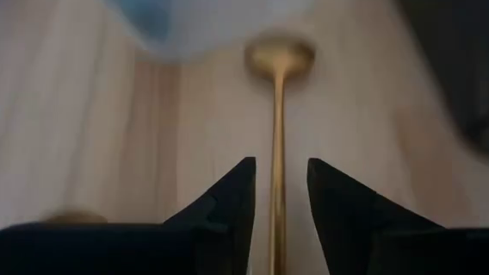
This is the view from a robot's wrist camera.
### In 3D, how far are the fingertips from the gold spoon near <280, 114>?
Approx. 4.7 cm.

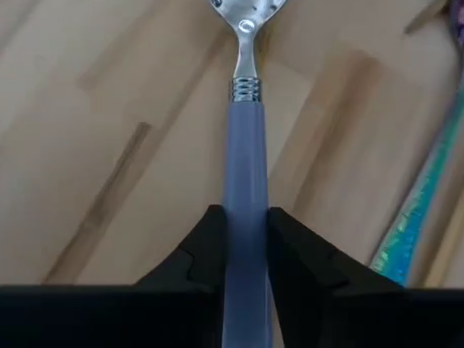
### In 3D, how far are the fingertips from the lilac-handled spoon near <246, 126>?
Approx. 3.6 cm.

